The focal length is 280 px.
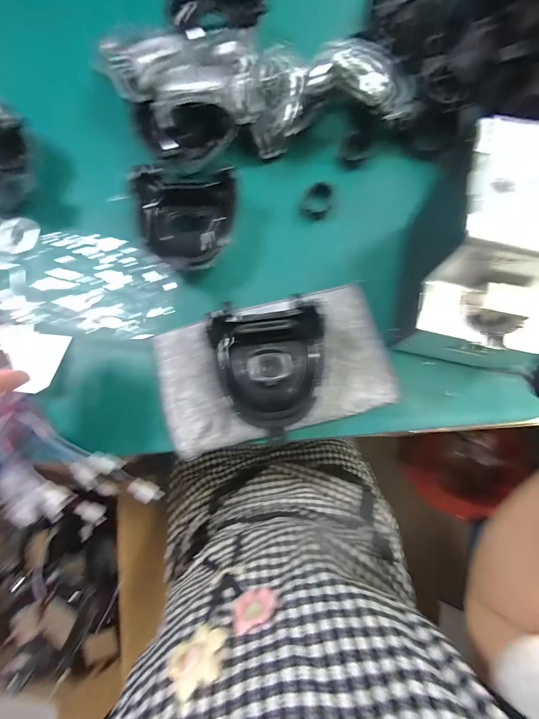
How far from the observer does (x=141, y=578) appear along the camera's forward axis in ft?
1.83

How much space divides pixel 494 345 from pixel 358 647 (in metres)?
0.28

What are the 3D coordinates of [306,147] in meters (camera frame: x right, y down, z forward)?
(0.054, -0.307, 0.409)

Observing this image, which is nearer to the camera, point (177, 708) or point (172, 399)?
point (177, 708)

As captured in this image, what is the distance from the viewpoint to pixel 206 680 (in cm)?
19.0

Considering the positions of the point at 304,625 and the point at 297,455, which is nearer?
the point at 304,625

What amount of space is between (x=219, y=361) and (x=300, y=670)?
25.3 centimetres

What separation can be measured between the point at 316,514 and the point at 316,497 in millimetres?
33

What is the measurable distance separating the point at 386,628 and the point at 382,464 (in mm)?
1095

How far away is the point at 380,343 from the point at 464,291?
101 mm

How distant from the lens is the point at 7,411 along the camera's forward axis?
32.0cm

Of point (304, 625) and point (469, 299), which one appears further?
point (469, 299)

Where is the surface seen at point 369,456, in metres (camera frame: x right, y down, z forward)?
(0.441, 0.425, 1.235)

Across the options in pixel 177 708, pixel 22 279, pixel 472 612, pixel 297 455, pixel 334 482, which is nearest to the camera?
pixel 177 708

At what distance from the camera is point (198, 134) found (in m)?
0.43

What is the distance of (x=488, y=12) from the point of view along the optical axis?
0.35 m

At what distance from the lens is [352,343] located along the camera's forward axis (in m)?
0.34

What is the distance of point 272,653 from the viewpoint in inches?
7.85

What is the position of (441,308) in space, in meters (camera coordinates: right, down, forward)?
(0.169, -0.050, 0.277)

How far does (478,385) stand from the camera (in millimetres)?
323

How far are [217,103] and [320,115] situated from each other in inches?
6.47

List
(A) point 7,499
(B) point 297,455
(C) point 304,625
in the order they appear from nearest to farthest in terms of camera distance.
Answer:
(C) point 304,625, (A) point 7,499, (B) point 297,455

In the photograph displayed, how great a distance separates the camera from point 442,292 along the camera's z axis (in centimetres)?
27.6
